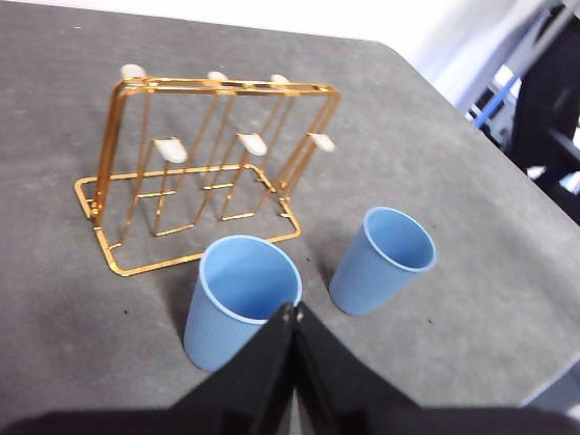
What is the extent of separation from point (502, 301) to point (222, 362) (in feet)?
1.402

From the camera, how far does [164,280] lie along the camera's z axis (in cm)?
45.7

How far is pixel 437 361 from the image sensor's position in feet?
1.717

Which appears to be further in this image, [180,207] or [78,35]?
[78,35]

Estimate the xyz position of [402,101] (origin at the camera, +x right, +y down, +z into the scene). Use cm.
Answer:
(22.4, -23.3, 94.7)

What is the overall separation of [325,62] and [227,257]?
0.636 m

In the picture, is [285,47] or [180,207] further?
[285,47]

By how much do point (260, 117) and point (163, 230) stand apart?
0.282 meters

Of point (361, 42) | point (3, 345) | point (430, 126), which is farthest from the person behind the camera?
point (361, 42)

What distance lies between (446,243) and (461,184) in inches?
7.05

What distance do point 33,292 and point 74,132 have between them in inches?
8.41

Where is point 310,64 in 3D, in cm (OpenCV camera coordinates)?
(3.9, -28.7, 88.9)

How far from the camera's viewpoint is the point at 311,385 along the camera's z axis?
92 millimetres

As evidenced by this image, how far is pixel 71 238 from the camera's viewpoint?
0.448 meters

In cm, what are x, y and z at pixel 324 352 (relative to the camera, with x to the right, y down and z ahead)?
(0.7, 2.8, 9.9)

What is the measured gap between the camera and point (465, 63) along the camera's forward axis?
1.325m

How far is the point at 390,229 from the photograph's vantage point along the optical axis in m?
0.499

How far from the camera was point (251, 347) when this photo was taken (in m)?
0.101

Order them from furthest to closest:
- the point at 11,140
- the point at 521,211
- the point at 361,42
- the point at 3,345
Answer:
the point at 361,42 → the point at 521,211 → the point at 11,140 → the point at 3,345

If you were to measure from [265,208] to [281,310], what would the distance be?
0.465m

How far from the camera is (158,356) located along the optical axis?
40.5 cm

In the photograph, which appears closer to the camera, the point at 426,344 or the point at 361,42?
the point at 426,344

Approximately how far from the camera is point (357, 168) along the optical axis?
72.1cm
